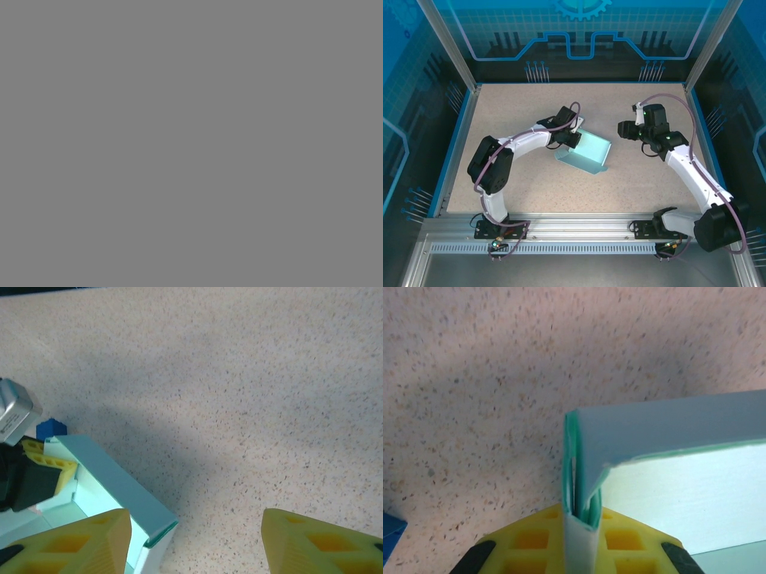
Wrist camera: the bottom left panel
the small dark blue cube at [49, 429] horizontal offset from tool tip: Left: 228 mm
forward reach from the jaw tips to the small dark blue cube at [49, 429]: 263 mm
